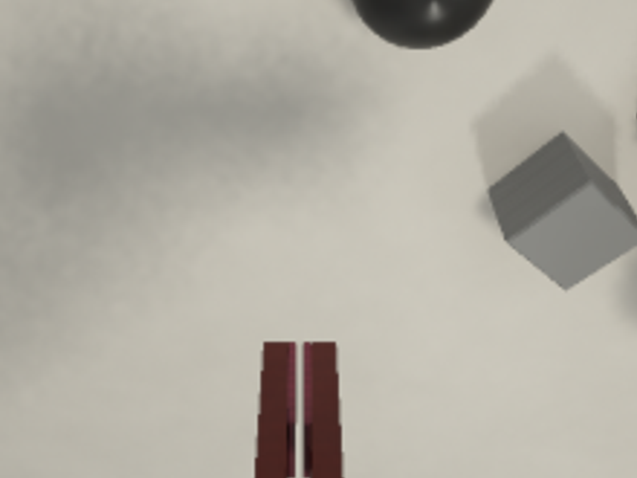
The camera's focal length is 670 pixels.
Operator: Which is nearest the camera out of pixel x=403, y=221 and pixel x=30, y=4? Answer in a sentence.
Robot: In this photo, of pixel x=403, y=221 and pixel x=30, y=4, the one closer to the camera is pixel x=30, y=4.
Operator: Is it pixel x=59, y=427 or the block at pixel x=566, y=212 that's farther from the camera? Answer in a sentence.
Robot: Ranking pixel x=59, y=427 and the block at pixel x=566, y=212 by depth, the farther comes out as pixel x=59, y=427.
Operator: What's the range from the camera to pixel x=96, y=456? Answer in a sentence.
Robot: The camera sees pixel x=96, y=456 at a depth of 0.504 metres.
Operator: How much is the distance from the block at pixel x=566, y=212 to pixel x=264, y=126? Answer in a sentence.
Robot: In the real scene, the block at pixel x=566, y=212 and pixel x=264, y=126 are separated by 0.145 metres, point to point.
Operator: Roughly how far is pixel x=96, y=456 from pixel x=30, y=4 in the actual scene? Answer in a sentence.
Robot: From pixel x=96, y=456 to pixel x=30, y=4 it is 0.346 metres.
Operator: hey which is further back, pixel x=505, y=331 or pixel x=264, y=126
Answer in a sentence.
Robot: Checking pixel x=505, y=331 against pixel x=264, y=126, the farther from the camera turns out to be pixel x=505, y=331.
